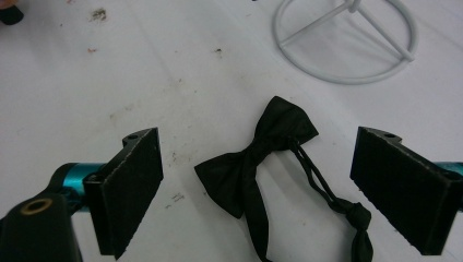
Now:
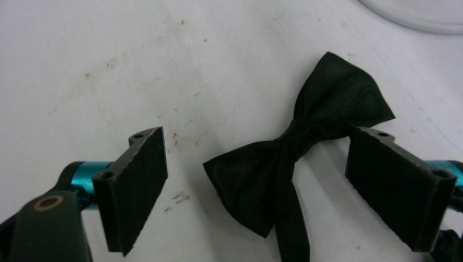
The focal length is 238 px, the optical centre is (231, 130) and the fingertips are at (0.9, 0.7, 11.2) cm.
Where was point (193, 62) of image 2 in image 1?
[187, 105]
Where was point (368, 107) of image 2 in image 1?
[301, 128]
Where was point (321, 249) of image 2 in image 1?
[278, 226]
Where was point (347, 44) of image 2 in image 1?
[289, 91]
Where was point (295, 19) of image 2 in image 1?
[255, 76]
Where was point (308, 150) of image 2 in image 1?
[265, 157]
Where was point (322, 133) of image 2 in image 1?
[272, 146]
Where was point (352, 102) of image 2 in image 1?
[291, 125]
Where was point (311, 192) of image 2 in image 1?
[270, 187]
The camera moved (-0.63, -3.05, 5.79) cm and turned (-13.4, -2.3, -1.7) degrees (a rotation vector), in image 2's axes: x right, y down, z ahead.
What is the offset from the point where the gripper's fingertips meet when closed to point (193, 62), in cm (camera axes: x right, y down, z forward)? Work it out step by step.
In image 1: (187, 105)
Lens distortion: small
With the camera's turn undone = (187, 105) rotated by (13.4, 2.3, 1.7) degrees = (196, 45)
Disparity in y = 45 - 62 = -17 px
Pixels from centre = 45 - 130 = -85 px
Depth = (focal length × move down - pixels from centre × move ahead) / disparity = (238 × (-3.05) - (-85) × 5.79) / (-17) = (-725.9 - (-492.15)) / (-17) = -233.75 / (-17) = 13.8 cm
Right of the camera = (x - centre x) × depth / focal length = (193 - 231) × 13.8 / 238 = -2.2 cm
Down from the camera = (y - centre y) × depth / focal length = (62 - 130) × 13.8 / 238 = -3.9 cm
From the fingertips = (right, down, depth) - fingertips = (-2.2, -3.9, 13.8) - (0.9, 0.7, 11.2) = (-3.1, -4.6, 2.6) cm
Between the fingers? no
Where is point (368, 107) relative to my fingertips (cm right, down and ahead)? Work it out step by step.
In image 1: (301, 128)
Lens distortion: small
With the camera's turn undone = (301, 128) rotated by (13.4, 2.3, 1.7) degrees = (315, 73)
Disparity in x = 315 - 368 = -53 px
Pixels from centre = 315 - 231 = 84 px
Depth = (focal length × move right - pixels from centre × move ahead) / disparity = (238 × (-0.63) - 84 × 5.79) / (-53) = (-149.94 - 486.36) / (-53) = -636.3 / (-53) = 12.0 cm
Right of the camera = (x - centre x) × depth / focal length = (368 - 231) × 12.0 / 238 = 6.9 cm
Down from the camera = (y - centre y) × depth / focal length = (107 - 130) × 12.0 / 238 = -1.2 cm
From the fingertips = (right, down, depth) - fingertips = (6.9, -1.2, 12.0) - (0.9, 0.7, 11.2) = (6.0, -1.9, 0.8) cm
Between the fingers? no
